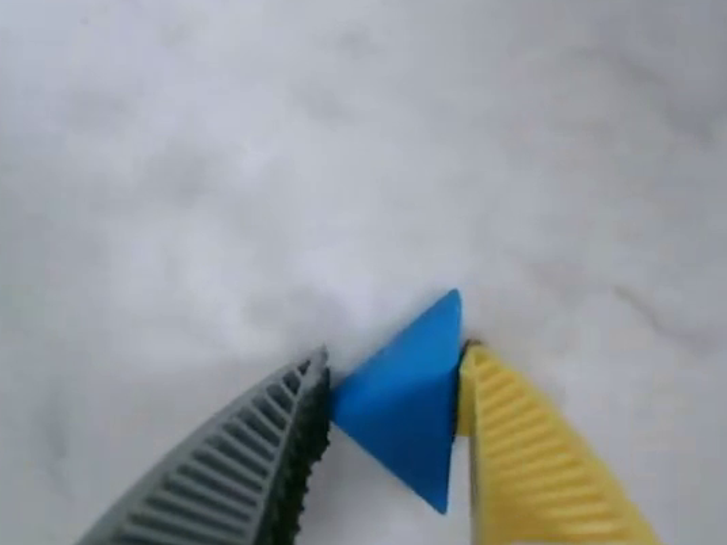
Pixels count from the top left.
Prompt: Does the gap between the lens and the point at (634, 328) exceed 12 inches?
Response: No.

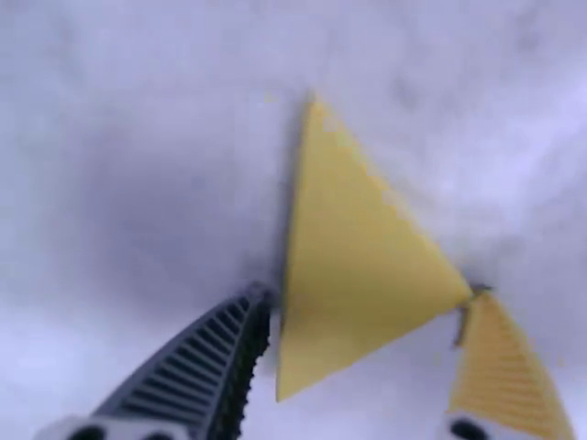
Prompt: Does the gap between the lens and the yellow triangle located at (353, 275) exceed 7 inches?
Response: No.

